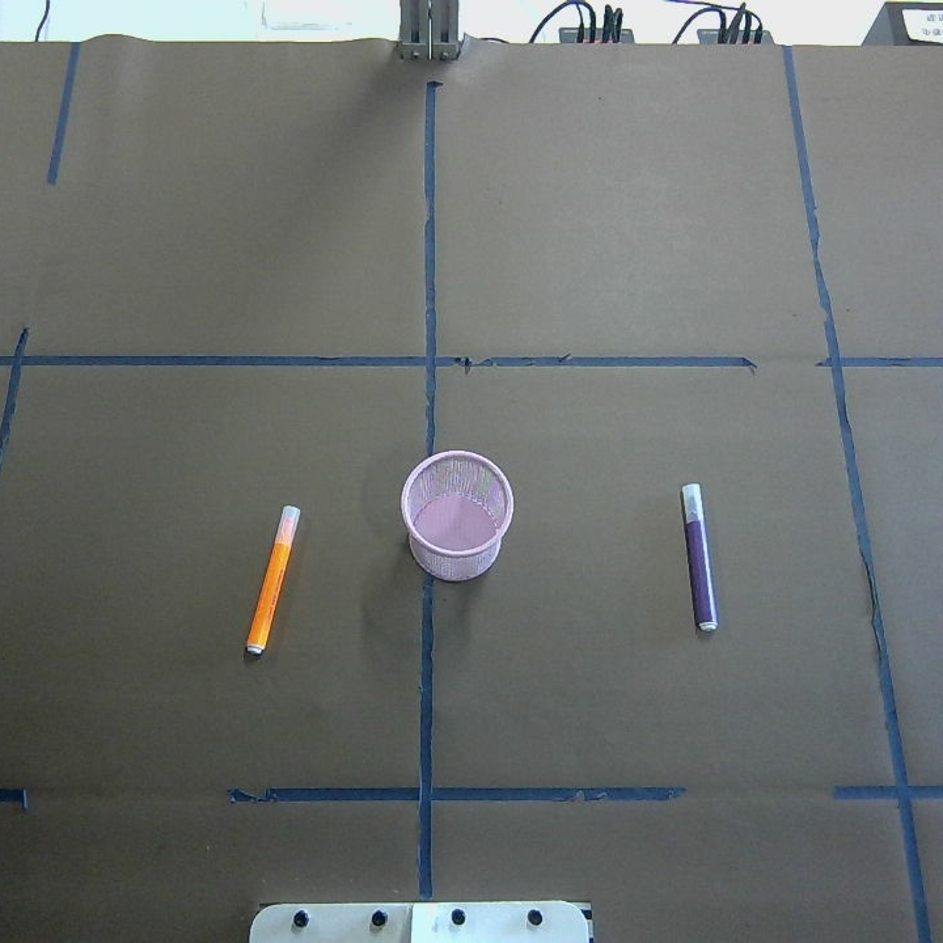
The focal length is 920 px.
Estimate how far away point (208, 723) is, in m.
0.779
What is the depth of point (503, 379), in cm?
89.8
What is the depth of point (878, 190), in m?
0.976
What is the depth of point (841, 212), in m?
0.969
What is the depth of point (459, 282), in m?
0.935
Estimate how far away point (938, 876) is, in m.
0.739
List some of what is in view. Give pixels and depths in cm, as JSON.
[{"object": "aluminium frame post", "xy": [430, 29], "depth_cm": 98.8}]
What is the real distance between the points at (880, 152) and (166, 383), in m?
0.791
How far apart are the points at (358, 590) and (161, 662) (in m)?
0.179
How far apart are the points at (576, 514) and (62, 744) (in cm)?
48.7
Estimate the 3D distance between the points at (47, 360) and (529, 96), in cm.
58.6
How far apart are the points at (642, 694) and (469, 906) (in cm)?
22.3
